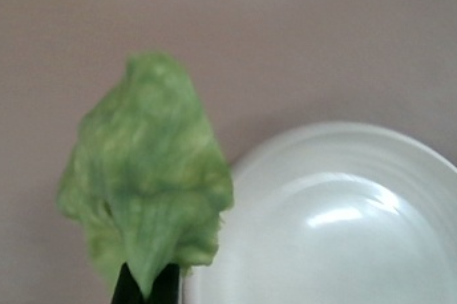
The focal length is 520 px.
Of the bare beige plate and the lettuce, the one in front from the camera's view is the lettuce.
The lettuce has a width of 5 cm.
